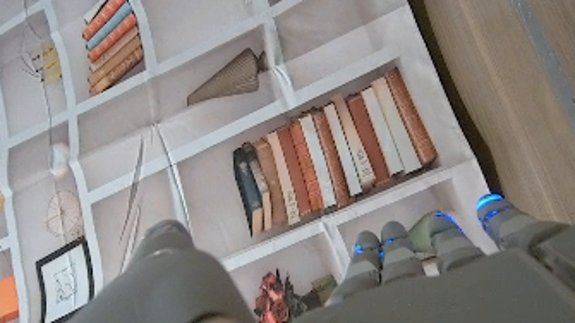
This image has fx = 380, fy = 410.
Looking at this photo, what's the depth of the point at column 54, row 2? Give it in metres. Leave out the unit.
0.710
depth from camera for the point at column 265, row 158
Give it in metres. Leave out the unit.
0.532
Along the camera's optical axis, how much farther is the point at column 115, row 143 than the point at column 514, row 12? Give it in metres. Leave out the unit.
0.327
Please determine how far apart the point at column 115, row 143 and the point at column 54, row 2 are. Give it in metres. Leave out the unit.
0.297
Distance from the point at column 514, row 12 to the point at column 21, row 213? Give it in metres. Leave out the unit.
0.718
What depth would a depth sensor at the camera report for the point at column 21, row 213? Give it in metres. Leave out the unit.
0.632
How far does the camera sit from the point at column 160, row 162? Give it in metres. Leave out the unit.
0.579
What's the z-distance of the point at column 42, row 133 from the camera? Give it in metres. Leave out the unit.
0.660
